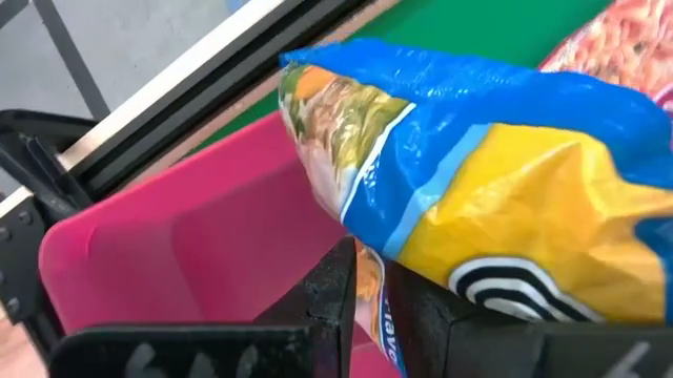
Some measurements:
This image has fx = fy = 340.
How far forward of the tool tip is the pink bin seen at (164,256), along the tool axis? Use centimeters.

7.6 cm

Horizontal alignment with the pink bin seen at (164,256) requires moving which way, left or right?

left

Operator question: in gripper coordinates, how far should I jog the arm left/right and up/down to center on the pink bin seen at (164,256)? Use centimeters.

left: 11.2 cm, down: 4.7 cm

